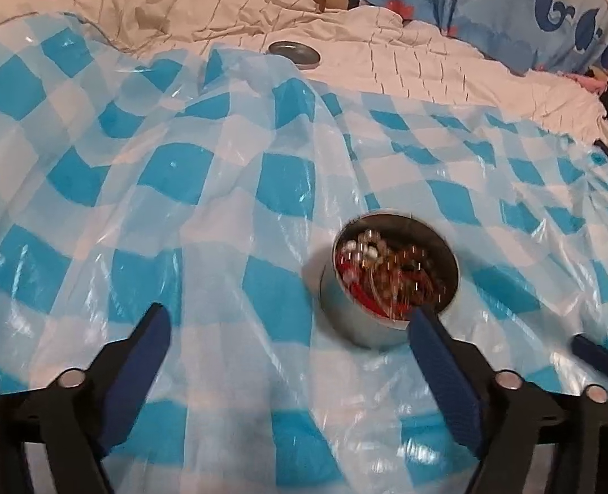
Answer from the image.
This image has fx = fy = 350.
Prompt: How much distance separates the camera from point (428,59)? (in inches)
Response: 26.6 inches.

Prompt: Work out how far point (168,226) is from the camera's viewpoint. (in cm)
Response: 24.6 centimeters.

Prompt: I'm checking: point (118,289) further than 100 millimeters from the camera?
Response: Yes.

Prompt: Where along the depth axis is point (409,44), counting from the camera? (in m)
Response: 0.757 meters.

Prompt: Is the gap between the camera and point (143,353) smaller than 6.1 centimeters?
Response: No.

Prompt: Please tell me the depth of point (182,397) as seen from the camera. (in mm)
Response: 198 millimeters.

